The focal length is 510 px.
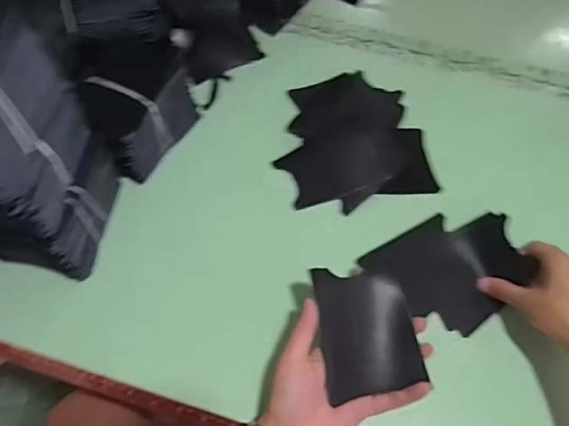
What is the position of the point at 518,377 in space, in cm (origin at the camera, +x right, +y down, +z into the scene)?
(22.7, 16.0, 49.0)

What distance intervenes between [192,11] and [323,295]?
40.8cm

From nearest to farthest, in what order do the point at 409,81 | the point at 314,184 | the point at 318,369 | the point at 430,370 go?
1. the point at 318,369
2. the point at 430,370
3. the point at 314,184
4. the point at 409,81

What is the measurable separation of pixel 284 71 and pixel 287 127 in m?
0.09

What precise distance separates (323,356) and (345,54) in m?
0.43

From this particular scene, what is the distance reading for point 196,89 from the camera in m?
0.65

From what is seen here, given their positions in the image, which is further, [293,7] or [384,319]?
[293,7]

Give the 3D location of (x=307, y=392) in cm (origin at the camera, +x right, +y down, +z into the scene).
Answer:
(1.9, 15.4, 43.2)

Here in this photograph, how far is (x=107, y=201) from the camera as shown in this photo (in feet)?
1.83

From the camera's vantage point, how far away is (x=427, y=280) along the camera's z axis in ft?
1.72

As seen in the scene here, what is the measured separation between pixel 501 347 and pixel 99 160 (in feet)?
1.47

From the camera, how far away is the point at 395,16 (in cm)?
78.2

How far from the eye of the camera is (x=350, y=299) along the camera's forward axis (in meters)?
0.45

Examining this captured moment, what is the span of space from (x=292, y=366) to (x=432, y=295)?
17.5 cm

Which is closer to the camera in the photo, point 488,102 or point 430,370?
point 430,370

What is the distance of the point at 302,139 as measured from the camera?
2.029ft

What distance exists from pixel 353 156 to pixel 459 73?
20.4 centimetres

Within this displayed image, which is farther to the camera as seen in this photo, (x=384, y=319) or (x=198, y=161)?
(x=198, y=161)

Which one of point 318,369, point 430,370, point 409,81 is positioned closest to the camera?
point 318,369

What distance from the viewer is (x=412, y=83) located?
66.0 cm

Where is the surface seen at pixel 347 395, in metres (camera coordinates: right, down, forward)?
(0.055, 0.158, 0.435)

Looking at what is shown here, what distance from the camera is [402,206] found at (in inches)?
22.67

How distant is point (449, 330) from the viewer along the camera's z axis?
50.9 centimetres
